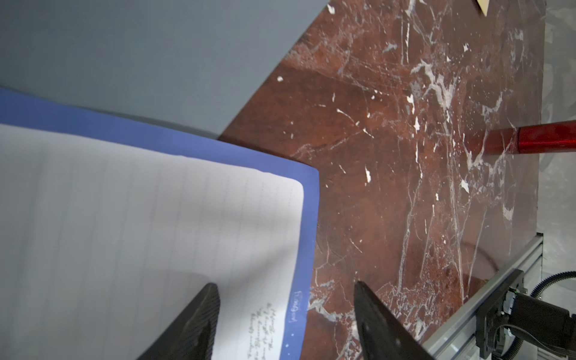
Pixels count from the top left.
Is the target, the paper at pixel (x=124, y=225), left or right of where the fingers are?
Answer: Left
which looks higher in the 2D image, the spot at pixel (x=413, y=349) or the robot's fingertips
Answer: The robot's fingertips
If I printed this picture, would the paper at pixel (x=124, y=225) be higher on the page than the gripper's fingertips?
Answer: Yes
